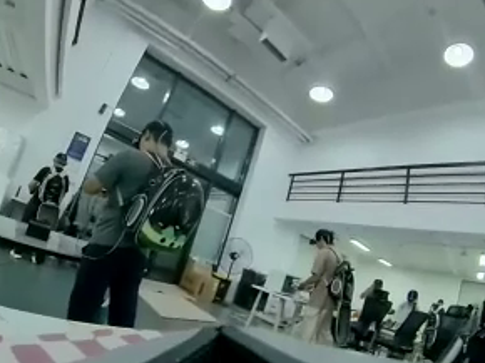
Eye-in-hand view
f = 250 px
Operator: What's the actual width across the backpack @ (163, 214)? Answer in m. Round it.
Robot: ~0.34 m
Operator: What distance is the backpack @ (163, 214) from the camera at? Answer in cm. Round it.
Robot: ~117 cm
